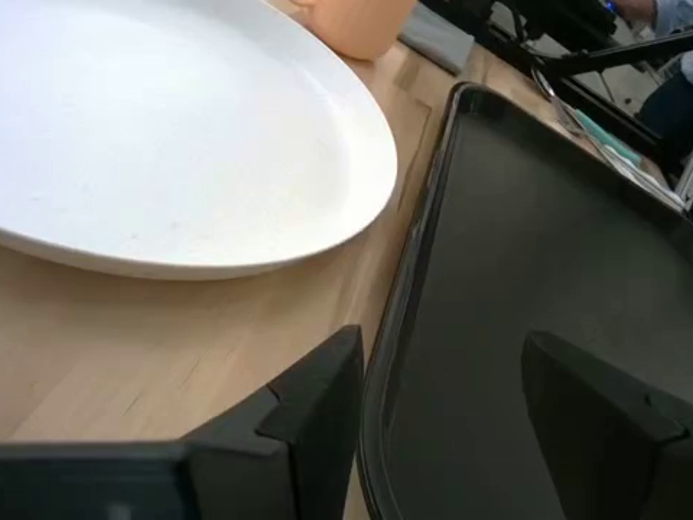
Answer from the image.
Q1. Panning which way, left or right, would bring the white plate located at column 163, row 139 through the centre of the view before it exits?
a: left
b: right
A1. a: left

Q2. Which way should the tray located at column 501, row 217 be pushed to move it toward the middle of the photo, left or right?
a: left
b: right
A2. a: left

